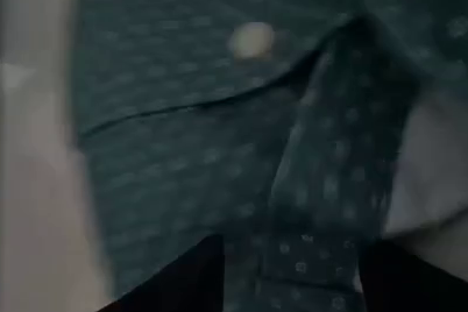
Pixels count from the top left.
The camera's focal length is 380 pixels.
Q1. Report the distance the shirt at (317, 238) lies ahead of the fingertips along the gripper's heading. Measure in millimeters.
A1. I'd say 6 millimeters.

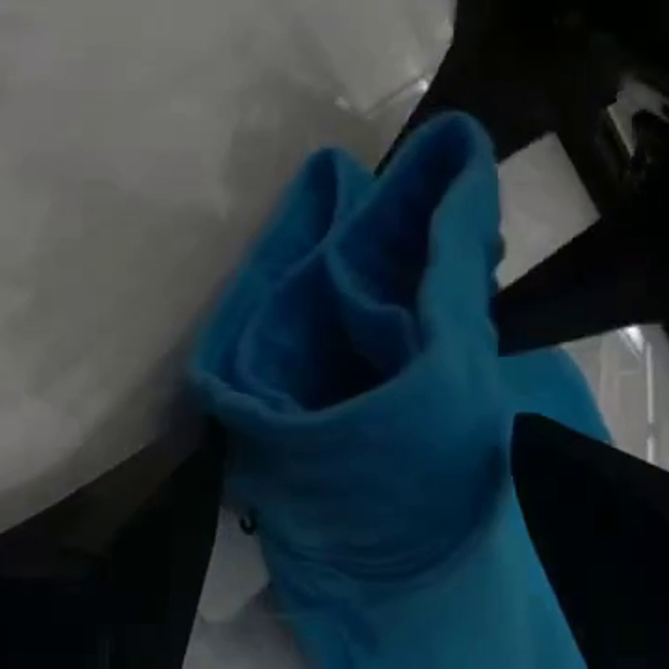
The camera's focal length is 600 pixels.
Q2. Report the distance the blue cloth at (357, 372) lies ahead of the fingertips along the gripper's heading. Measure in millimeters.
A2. I'd say 25 millimeters.

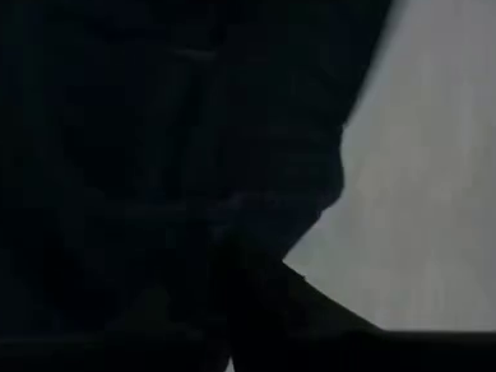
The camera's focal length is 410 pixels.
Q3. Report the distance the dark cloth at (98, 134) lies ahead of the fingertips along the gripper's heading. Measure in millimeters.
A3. I'd say 34 millimeters.

